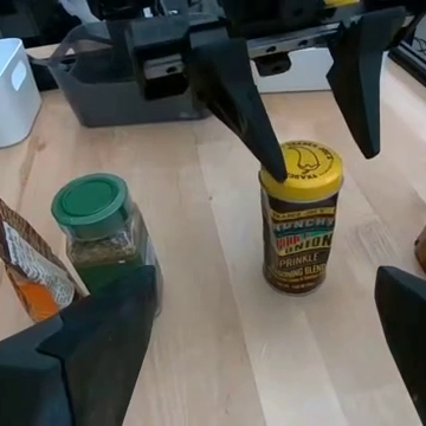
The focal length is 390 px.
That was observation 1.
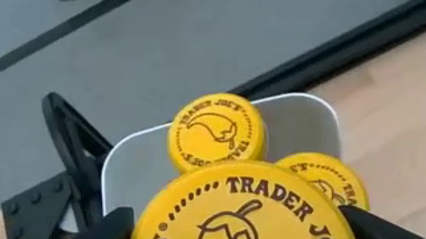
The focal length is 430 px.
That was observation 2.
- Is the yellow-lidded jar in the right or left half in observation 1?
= right
